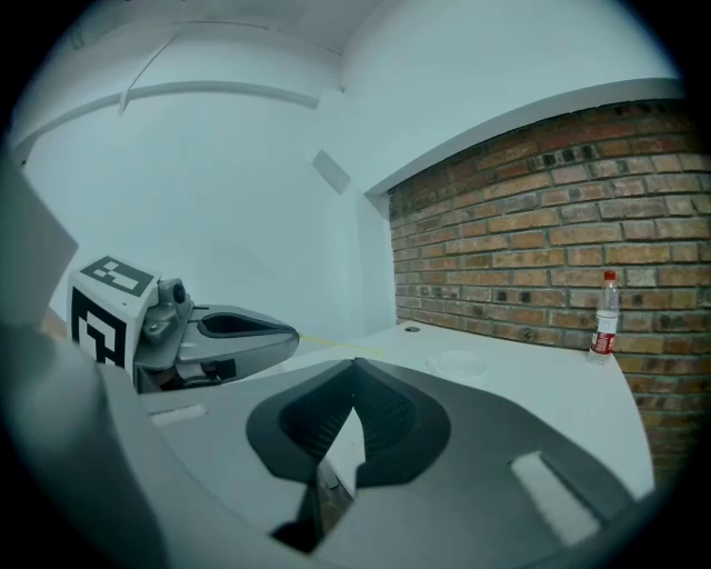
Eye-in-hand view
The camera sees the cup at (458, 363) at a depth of 28.2 centimeters.
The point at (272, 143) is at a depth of 67.5 centimeters.
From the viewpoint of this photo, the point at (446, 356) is 30.0 centimeters away.
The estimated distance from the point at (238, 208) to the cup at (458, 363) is 93.6 centimeters.
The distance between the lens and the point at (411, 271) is 77.5 centimeters.
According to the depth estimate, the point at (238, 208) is 62.0 centimeters from the camera.
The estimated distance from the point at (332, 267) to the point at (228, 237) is 50.1 centimeters.
